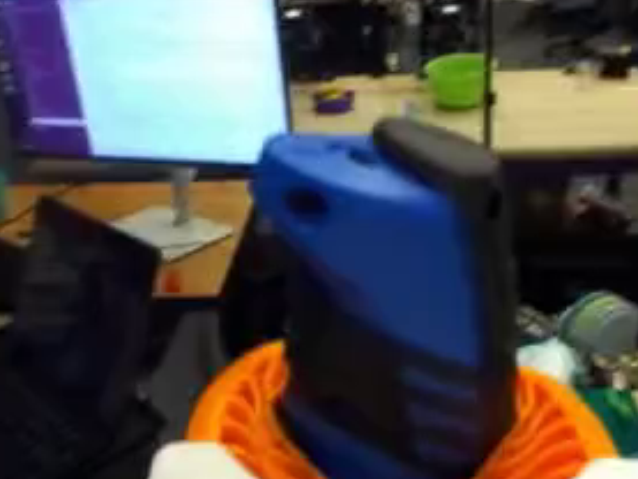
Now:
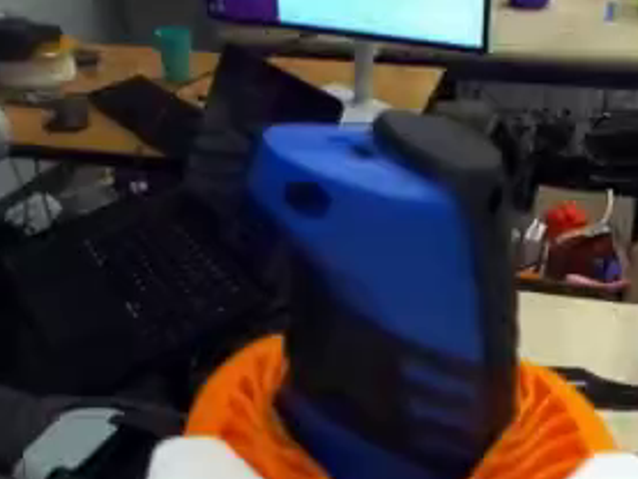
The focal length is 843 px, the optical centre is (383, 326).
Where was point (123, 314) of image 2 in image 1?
out of view
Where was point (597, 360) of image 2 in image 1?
hidden
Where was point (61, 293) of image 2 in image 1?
out of view
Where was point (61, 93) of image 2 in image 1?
out of view
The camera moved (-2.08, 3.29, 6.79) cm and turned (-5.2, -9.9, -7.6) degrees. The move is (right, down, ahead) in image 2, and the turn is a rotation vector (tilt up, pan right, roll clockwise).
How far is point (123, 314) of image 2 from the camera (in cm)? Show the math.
In image 1: out of view, so can't triangulate
Depth ≈ 80.3 cm
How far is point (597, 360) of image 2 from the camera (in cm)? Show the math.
In image 1: hidden, so can't triangulate
Depth ≈ 78.9 cm
